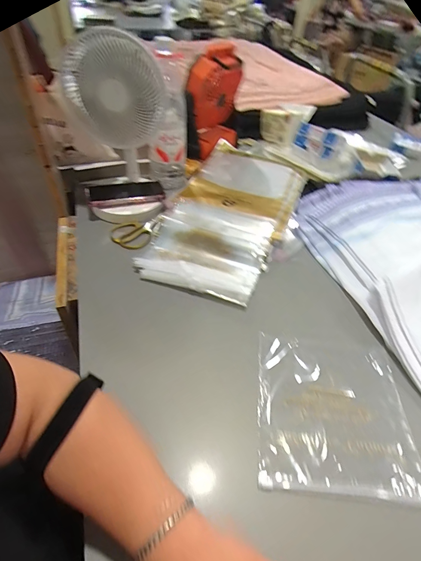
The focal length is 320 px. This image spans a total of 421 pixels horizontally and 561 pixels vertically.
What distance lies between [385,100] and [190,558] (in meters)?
2.356

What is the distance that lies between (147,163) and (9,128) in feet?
1.050

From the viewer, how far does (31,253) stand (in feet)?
2.654

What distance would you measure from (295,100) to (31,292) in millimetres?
1086

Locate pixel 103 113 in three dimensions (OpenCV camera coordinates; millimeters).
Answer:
(-213, -333, 635)

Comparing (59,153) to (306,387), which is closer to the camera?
(306,387)

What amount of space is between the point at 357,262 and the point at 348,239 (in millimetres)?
58

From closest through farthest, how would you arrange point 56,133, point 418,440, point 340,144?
1. point 418,440
2. point 56,133
3. point 340,144

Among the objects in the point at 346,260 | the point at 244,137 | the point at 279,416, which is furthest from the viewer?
the point at 244,137

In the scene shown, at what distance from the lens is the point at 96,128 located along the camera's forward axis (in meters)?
0.684

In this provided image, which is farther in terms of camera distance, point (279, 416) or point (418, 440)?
point (418, 440)

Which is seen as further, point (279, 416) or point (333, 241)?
point (333, 241)

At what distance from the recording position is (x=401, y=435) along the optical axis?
410 millimetres

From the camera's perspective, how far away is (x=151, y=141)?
0.717 metres

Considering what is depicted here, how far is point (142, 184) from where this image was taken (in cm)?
78.1

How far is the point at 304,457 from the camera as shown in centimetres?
38.5

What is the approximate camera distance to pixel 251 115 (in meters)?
1.022

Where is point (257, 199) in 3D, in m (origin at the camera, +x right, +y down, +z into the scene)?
(0.114, -0.194, 0.769)

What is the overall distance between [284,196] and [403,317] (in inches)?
16.82

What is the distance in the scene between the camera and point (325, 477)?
36.6cm

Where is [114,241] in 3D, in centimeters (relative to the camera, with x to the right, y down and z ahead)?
(-19.9, -8.1, 66.3)

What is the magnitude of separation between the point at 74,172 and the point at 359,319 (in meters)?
0.770

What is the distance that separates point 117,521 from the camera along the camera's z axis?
27.8cm
